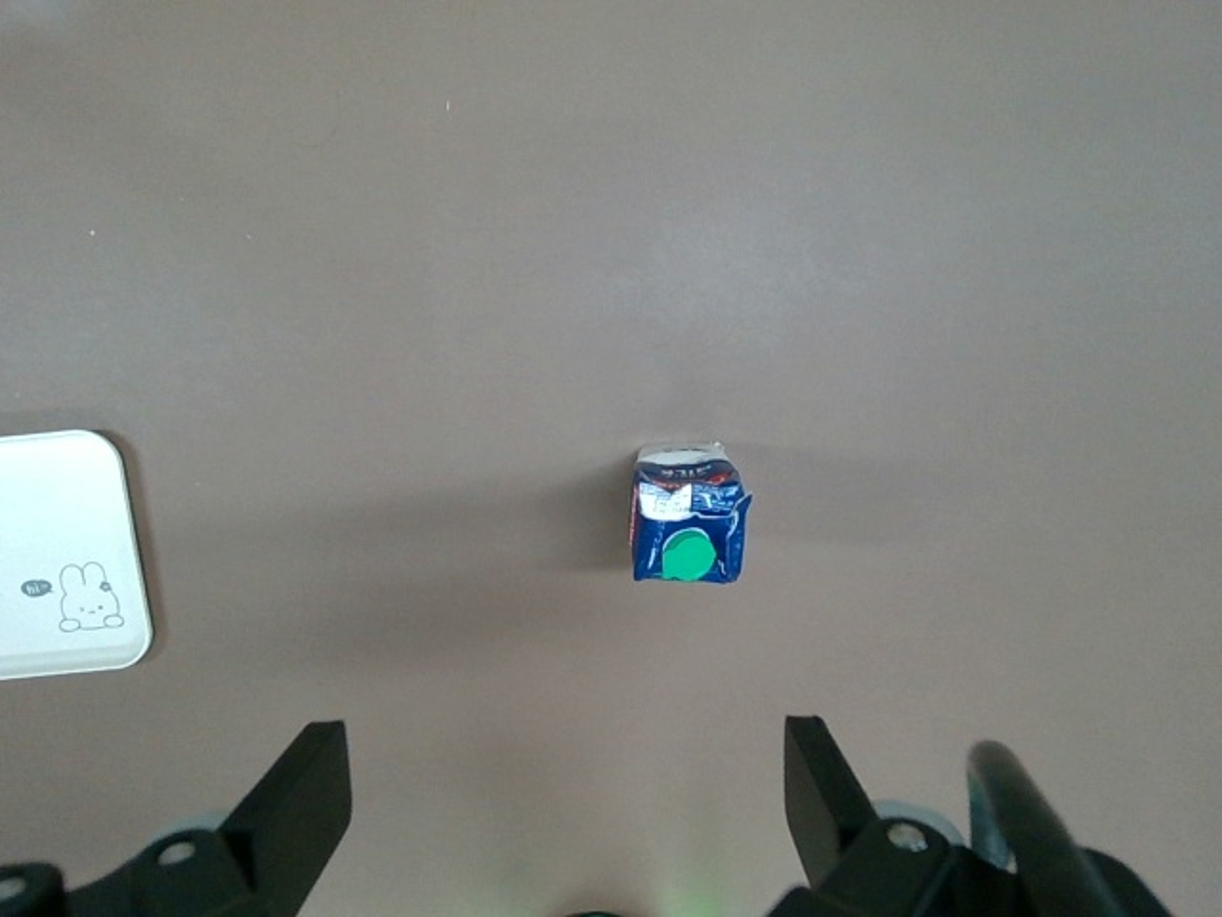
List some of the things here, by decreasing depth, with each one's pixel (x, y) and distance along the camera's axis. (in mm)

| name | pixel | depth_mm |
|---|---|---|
| white plastic case | [73, 598] | 669 |
| small blue box | [690, 509] | 458 |

